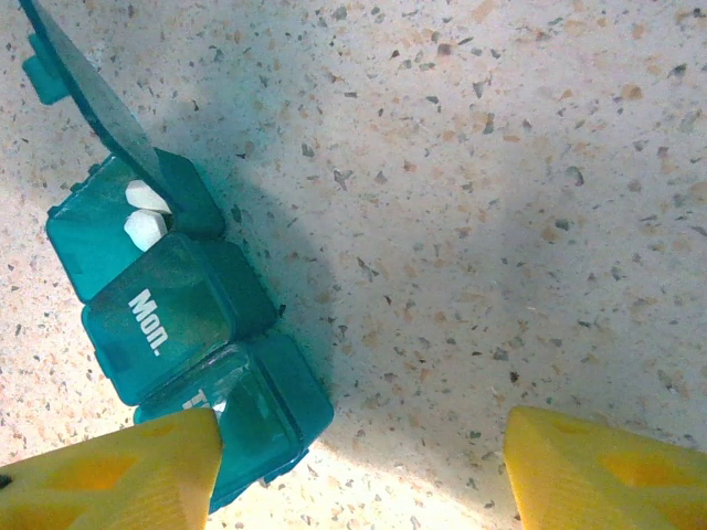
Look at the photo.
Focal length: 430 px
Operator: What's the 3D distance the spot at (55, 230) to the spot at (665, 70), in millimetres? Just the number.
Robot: 152
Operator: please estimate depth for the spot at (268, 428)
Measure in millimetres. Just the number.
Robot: 92
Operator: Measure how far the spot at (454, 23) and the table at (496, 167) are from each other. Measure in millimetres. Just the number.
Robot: 35
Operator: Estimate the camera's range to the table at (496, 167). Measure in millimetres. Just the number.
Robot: 97
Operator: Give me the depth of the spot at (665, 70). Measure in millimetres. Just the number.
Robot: 86
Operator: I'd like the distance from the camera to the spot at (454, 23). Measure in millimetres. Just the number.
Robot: 99
